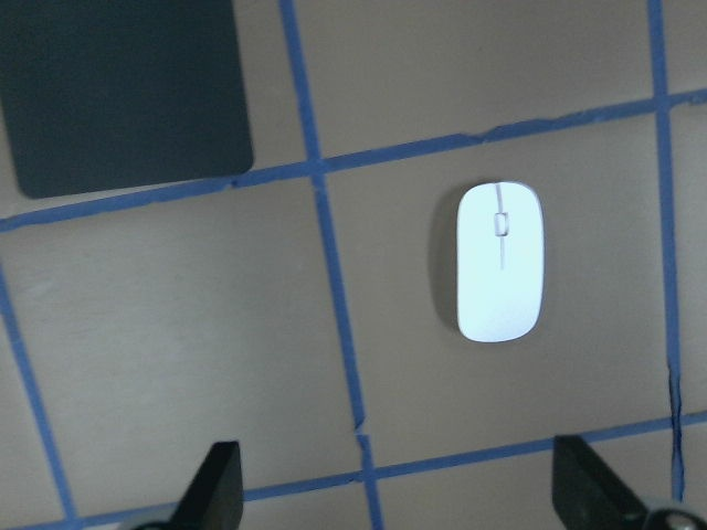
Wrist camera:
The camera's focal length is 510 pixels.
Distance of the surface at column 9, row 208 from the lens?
35.6 cm

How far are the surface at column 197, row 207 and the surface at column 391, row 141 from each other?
14.3 cm

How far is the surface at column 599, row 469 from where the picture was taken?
12.4 cm

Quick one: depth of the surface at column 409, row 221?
36.2 cm

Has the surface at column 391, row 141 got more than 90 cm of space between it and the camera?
no

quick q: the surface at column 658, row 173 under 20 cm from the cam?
no

